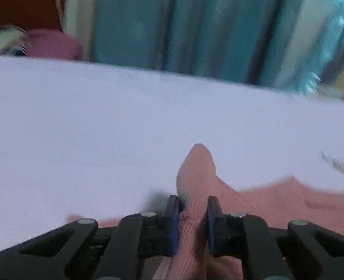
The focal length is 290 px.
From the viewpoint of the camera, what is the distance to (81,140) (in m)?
0.273

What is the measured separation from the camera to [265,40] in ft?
3.714

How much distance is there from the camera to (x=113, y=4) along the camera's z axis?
3.494 ft

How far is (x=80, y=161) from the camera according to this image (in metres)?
0.250

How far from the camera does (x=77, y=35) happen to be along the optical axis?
1.194 metres

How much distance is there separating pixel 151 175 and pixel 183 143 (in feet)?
0.192

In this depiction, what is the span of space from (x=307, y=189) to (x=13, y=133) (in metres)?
0.304

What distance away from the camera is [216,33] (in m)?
1.140

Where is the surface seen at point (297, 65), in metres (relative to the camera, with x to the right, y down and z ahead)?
(0.611, -0.368, 1.269)

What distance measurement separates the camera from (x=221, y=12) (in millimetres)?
1083

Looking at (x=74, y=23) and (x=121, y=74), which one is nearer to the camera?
(x=121, y=74)

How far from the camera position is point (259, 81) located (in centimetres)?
122.5

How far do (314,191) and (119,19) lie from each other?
106.5cm

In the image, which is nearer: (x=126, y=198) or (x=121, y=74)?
(x=126, y=198)

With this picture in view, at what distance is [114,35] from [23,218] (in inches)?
42.66

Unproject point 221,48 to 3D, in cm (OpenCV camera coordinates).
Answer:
(21.3, -39.5, 118.6)

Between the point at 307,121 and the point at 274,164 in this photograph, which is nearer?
the point at 274,164
